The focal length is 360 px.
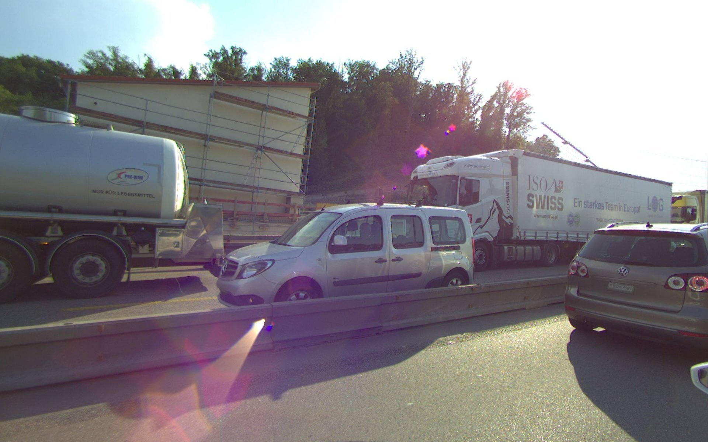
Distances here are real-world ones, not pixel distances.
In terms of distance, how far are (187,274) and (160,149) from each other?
10.2 ft

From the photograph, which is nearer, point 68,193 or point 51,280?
point 68,193

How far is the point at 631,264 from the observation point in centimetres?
414

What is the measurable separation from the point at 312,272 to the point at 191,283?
3.95 m

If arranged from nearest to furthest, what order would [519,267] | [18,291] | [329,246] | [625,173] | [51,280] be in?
1. [329,246]
2. [18,291]
3. [51,280]
4. [519,267]
5. [625,173]

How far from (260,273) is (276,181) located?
15186 mm

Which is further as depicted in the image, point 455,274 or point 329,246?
point 455,274

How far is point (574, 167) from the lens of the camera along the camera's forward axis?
14696mm

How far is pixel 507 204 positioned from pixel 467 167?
2.20 m

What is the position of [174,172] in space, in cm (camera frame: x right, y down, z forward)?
(-374, -102, 747)

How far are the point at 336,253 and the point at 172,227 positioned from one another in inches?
151

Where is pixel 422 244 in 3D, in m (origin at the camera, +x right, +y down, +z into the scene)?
(1.11, 0.34, 6.18)

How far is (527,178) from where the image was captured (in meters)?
13.0

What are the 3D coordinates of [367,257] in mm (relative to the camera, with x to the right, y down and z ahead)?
(170, 514, 5724)

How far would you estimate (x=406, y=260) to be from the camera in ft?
19.9

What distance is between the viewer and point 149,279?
8185 millimetres

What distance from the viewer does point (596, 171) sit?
15.7 metres

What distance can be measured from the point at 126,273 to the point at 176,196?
2.84 m

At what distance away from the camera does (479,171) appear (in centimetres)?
1170

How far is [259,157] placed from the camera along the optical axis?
62.8 feet

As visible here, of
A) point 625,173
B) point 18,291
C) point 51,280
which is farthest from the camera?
point 625,173

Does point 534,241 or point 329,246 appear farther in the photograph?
point 534,241

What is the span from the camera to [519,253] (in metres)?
12.8
